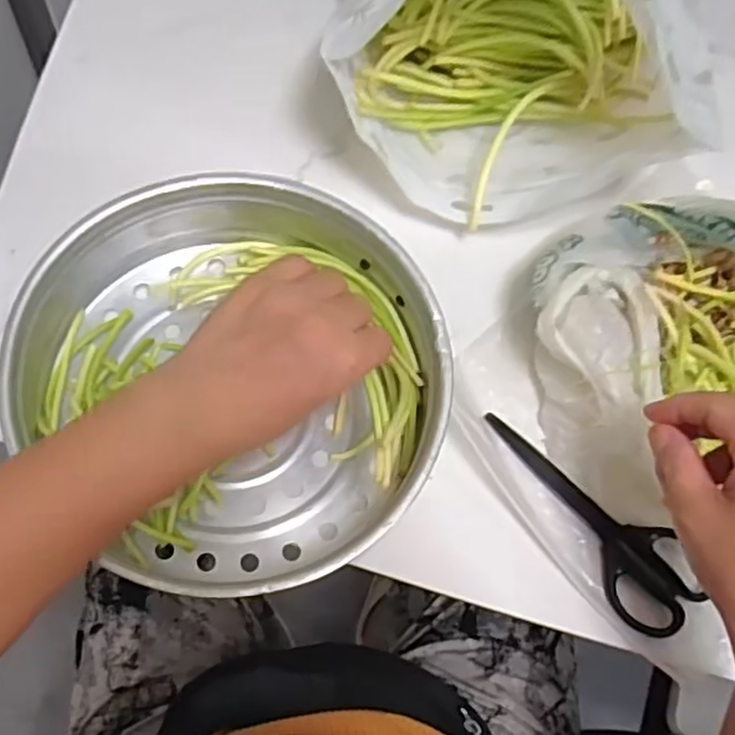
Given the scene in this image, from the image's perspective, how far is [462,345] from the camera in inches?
19.54

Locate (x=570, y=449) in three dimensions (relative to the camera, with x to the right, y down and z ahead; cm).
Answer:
(12.7, 6.1, 45.9)

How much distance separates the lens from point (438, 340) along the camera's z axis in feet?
1.393

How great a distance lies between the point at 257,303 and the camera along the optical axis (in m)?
0.335

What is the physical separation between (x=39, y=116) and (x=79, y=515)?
0.368 meters

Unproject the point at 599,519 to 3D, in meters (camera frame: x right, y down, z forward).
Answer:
(0.145, 0.104, 0.448)

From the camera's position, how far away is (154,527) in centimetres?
39.9

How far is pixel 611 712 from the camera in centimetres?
110.2

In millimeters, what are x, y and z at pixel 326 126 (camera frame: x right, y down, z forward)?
(-37, -165, 549)

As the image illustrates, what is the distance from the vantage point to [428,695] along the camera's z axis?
0.443 meters

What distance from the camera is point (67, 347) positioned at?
0.445 metres

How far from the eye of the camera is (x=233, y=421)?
31.4cm

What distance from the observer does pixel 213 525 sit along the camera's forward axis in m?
0.418
